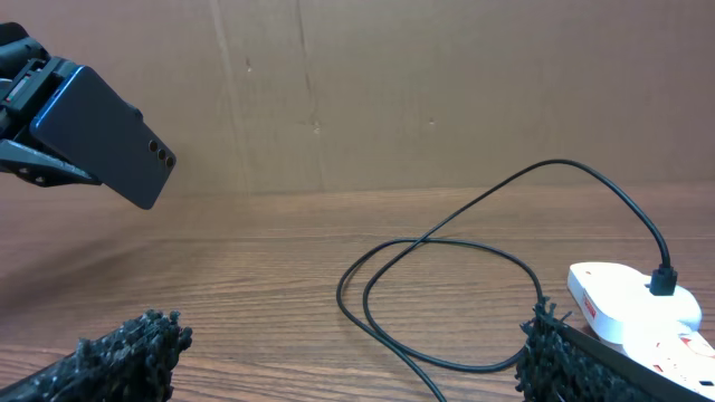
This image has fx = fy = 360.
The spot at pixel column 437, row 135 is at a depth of 23.5 in.
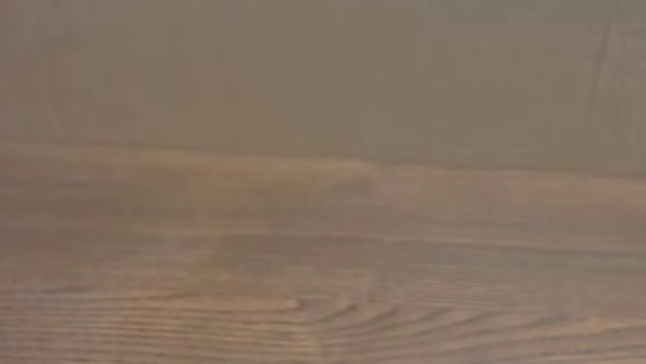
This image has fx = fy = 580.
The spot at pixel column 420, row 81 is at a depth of 23.5 in.
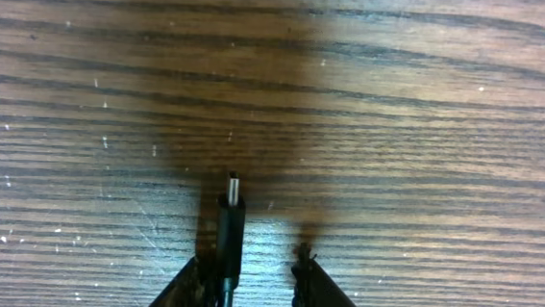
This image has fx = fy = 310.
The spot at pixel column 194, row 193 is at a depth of 3.5 in.
